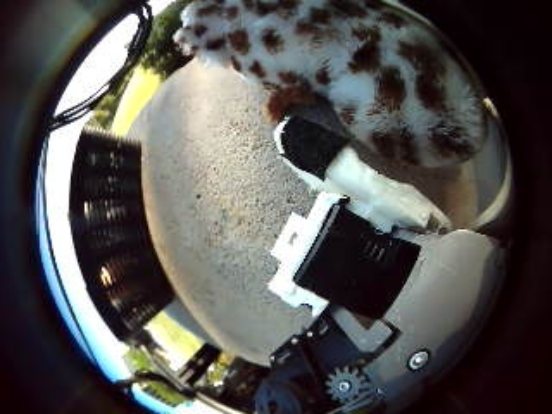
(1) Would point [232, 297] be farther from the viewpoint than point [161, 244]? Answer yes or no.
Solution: No
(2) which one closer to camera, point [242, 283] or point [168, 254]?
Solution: Point [242, 283]
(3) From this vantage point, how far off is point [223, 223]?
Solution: 4.2in
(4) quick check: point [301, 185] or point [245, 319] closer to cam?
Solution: Point [301, 185]
